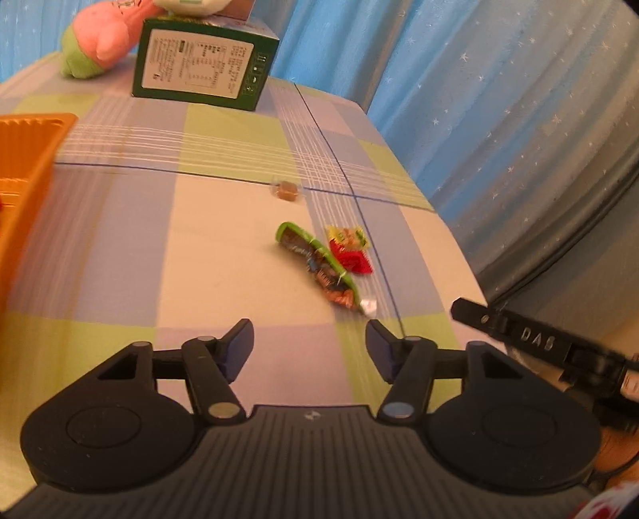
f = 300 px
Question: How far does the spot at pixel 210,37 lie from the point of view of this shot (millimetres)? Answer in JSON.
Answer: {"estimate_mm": 319}

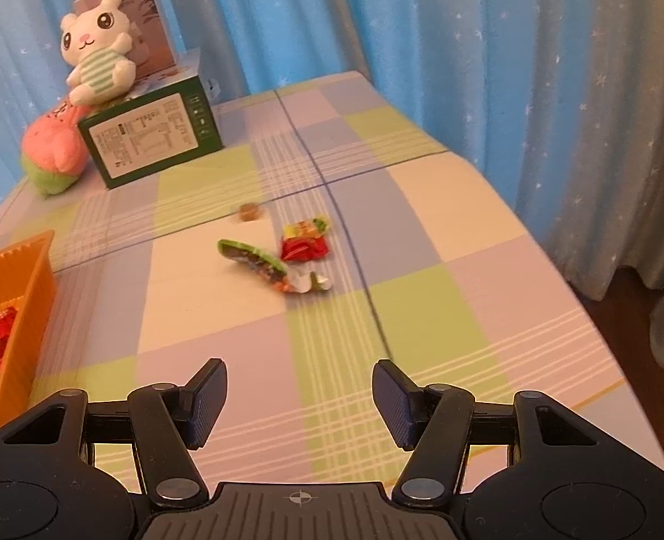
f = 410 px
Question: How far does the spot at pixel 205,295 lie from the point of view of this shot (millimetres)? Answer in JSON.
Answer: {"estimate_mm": 402}

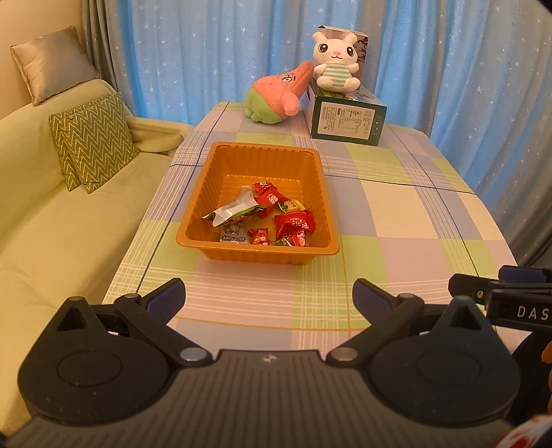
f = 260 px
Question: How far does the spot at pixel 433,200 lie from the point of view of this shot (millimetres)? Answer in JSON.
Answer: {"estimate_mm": 533}

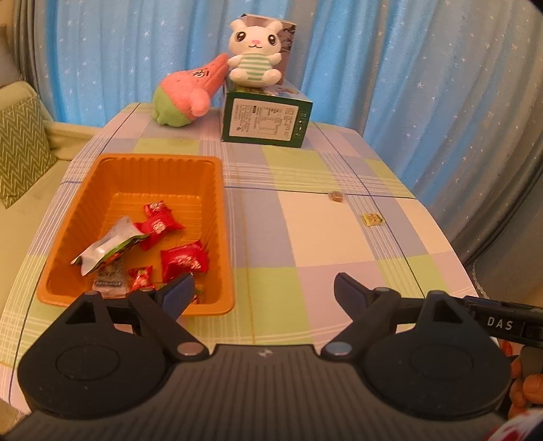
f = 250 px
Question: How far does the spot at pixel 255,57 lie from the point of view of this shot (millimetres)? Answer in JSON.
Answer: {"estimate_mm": 496}

